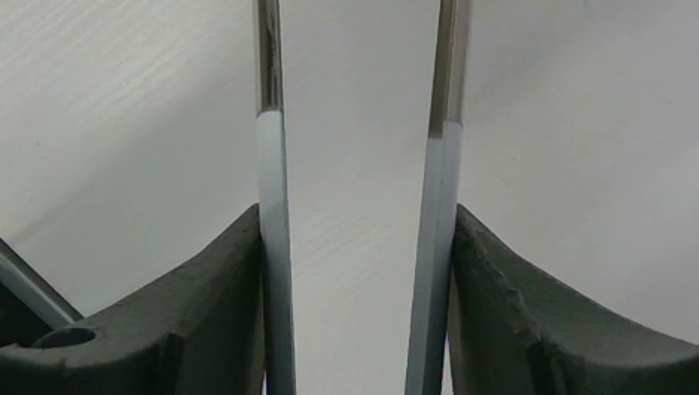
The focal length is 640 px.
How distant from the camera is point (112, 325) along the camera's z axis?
81mm

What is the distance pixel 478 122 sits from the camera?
27.6 centimetres

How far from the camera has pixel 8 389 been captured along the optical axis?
41mm

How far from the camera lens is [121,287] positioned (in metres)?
0.29

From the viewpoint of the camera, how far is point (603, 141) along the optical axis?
0.935 ft

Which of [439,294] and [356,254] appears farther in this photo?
[356,254]

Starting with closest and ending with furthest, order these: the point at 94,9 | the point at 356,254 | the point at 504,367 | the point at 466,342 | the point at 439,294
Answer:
the point at 504,367
the point at 466,342
the point at 439,294
the point at 94,9
the point at 356,254

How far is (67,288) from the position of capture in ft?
0.96

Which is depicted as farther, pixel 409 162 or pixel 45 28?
pixel 409 162

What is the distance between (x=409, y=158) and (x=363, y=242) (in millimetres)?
45

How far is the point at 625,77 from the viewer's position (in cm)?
27.3

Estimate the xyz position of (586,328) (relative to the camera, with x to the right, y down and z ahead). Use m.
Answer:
(0.029, 0.016, 0.079)

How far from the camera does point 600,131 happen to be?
28.3 centimetres

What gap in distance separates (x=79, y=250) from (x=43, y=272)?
0.064 feet

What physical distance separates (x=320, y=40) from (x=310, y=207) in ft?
0.24

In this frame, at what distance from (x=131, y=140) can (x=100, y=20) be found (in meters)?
0.05

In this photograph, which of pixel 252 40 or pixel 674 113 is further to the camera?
pixel 674 113

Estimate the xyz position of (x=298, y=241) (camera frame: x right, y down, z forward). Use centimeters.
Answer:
(-2.3, 1.9, 29.2)

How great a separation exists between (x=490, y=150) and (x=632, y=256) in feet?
0.31

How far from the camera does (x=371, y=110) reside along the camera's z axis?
26.9 cm

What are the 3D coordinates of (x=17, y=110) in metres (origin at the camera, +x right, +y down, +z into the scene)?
(-0.133, -0.035, 0.257)

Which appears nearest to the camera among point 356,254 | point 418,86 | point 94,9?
point 94,9
